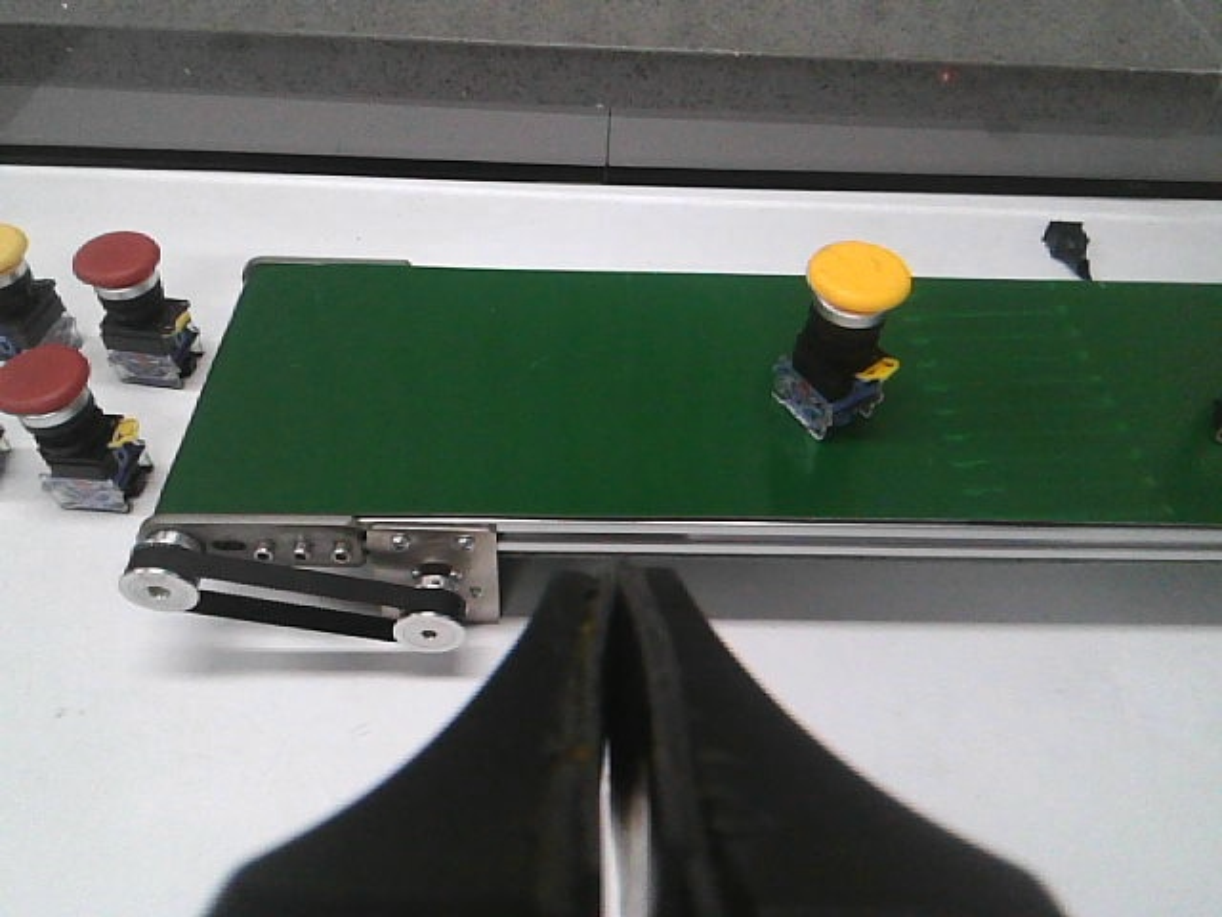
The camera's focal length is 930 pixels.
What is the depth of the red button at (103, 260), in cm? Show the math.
Physical span ≈ 3.7 cm
Edge pixels: (73, 260), (157, 260)
Span in the image = 157 − 73 = 84 px
Distance from the camera = focal length × physical span ÷ span in the image = 930 × 3.7 ÷ 84 = 41.0 cm
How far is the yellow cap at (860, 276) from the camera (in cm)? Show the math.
Physical span ≈ 3.7 cm
Edge pixels: (807, 265), (910, 288)
Span in the image = √((910 − 807)² + (288 − 265)²) = 106 px
Distance from the camera = focal length × physical span ÷ span in the image = 930 × 3.7 ÷ 106 = 32.5 cm
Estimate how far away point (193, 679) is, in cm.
37.6
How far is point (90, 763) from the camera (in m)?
0.352
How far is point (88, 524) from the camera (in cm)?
42.3
